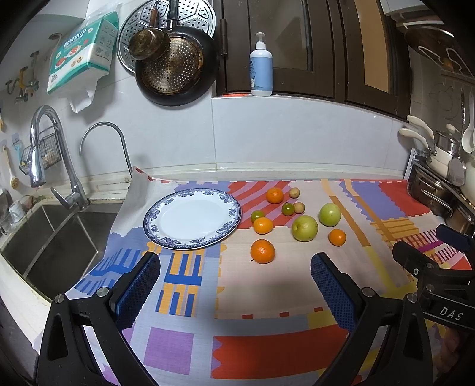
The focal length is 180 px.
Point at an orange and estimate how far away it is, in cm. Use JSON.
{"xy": [263, 251], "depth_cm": 27.6}
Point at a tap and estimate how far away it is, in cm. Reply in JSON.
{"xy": [78, 197], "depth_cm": 46.0}
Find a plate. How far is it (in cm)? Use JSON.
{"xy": [190, 219], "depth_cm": 39.7}
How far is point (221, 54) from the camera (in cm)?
38.7
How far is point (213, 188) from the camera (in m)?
0.506
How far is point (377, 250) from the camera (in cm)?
28.0
